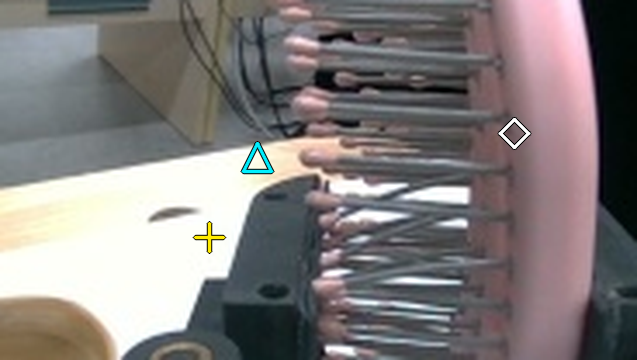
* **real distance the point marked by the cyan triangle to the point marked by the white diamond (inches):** 21
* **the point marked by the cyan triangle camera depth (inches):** 24
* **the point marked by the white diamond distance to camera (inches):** 3
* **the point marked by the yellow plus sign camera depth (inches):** 19
